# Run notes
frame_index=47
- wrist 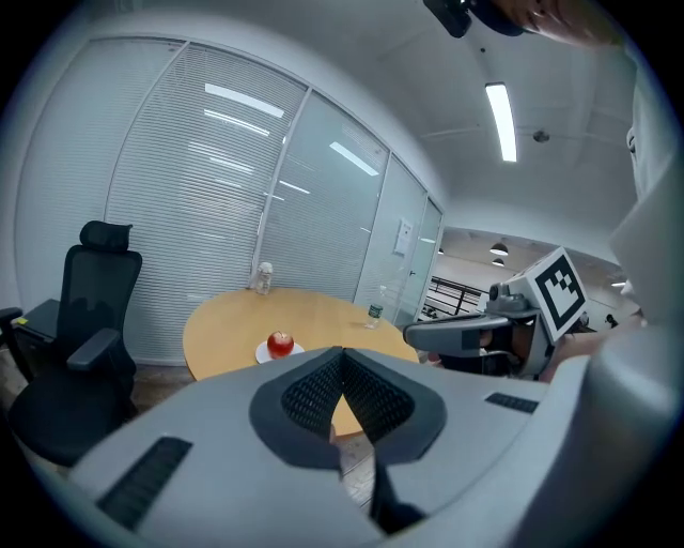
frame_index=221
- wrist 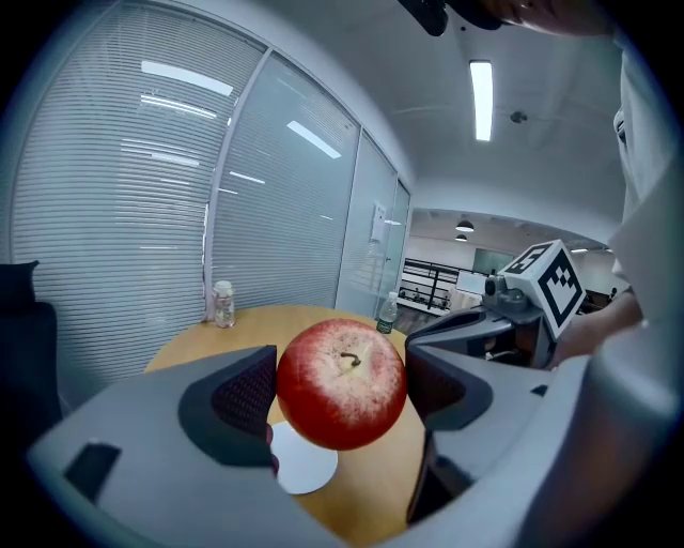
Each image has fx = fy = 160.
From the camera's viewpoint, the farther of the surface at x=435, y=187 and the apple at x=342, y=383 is the surface at x=435, y=187.
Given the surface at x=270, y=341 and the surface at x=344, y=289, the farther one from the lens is the surface at x=344, y=289.
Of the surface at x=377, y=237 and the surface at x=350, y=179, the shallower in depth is the surface at x=350, y=179.
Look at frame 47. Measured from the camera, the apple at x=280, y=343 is 0.41 m away.
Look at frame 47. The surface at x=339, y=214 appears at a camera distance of 1.38 m.
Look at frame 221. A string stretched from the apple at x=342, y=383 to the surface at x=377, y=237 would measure 2.13 m.
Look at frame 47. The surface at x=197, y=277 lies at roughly 0.81 m from the camera.
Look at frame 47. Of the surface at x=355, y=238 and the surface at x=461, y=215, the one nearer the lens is the surface at x=355, y=238.
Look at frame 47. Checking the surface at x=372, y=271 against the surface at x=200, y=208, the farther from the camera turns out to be the surface at x=372, y=271.
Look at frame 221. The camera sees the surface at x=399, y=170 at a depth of 2.26 m.
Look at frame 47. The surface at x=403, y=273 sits 2.38 m from the camera.
